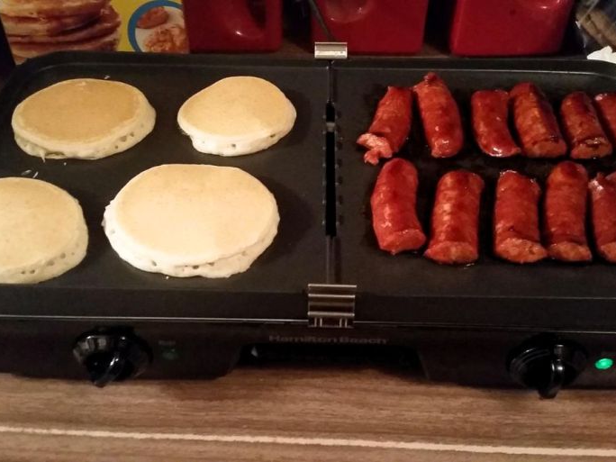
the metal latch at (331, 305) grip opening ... 27 mm
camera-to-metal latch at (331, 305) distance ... 628 mm
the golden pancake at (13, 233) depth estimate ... 657 mm
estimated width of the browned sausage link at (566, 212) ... 27 mm
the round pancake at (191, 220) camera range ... 672 mm
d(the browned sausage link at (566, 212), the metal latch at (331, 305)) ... 179 mm
